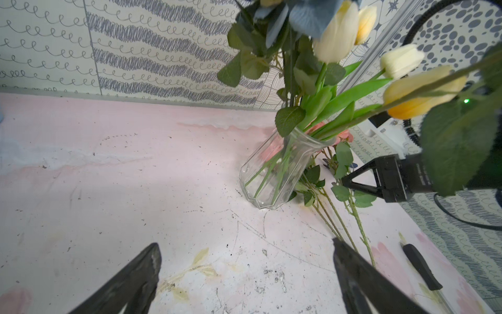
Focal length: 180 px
Is the vase at (272, 169) left or right of the gripper, and by how much?
=> Roughly 44 millimeters right for the vase at (272, 169).
What's the camera's distance to the vase at (272, 169)?
=> Depth: 306 millimeters.
